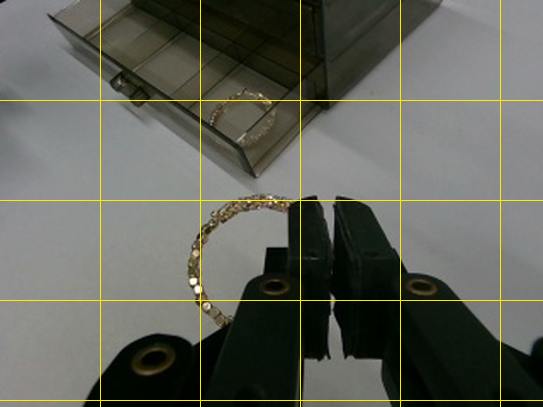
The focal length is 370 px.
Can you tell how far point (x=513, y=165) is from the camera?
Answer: Roughly 19.2 cm from the viewpoint.
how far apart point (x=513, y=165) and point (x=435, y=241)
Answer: 6.5 cm or so.
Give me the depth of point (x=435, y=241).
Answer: Somewhere near 17.9 cm.
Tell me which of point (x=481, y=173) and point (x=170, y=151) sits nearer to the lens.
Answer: Point (x=481, y=173) is closer.
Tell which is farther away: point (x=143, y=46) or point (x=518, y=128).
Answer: The farther one is point (x=143, y=46).
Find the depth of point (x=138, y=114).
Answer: About 26.8 cm from the camera.
